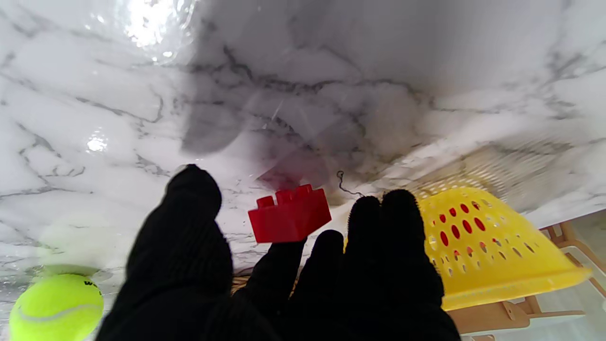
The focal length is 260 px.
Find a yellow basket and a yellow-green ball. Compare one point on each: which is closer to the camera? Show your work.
Yellow basket: pixel (499, 263), depth ≈ 12.9 cm
Yellow-green ball: pixel (57, 309), depth ≈ 20.8 cm
Compare the depths: 12.9 < 20.8
Closer to the camera: yellow basket
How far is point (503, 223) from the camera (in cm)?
14.4
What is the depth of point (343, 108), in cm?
10.9
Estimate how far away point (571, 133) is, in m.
0.144
